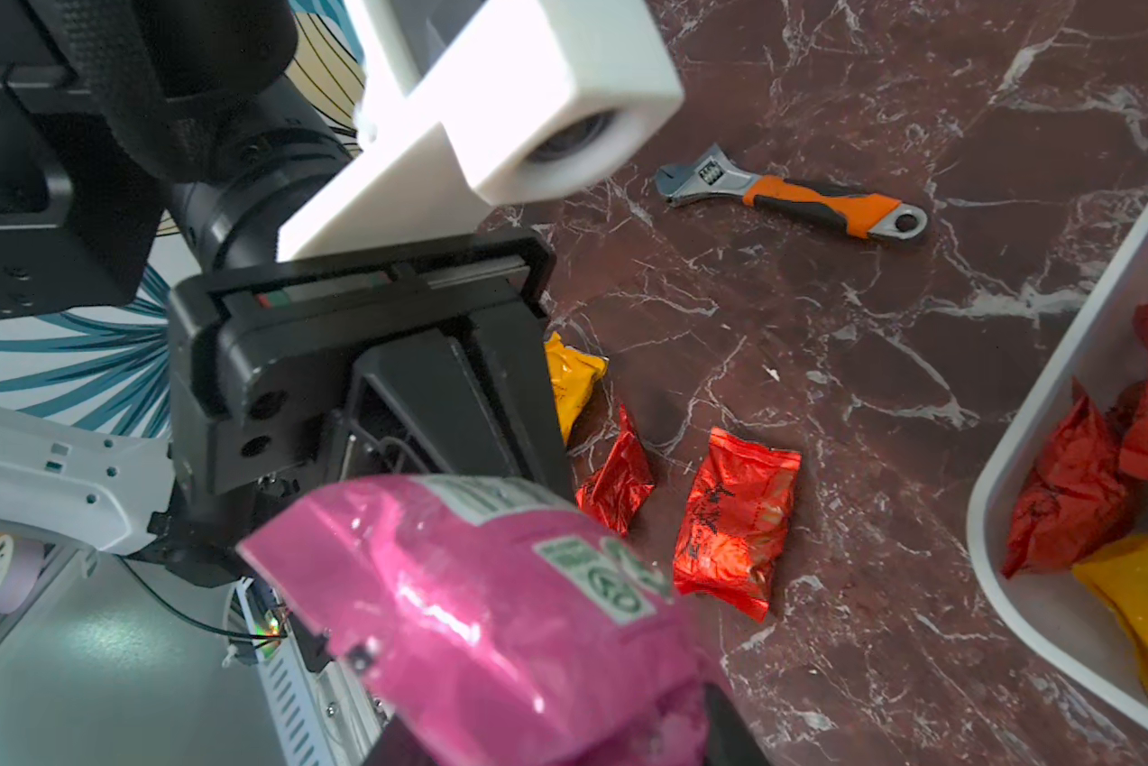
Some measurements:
Work out how far the red sachet located at (739, 499) is from the magenta bag located at (499, 615).
31.1 cm
how long the red sachet located at (739, 499) in real life
8.7 cm
Does a 2 cm opening suffice to grasp the red sachet located at (739, 499) across its width?
no
Figure out whether the red sachet located at (739, 499) or the magenta bag is nearer the camera.
the magenta bag
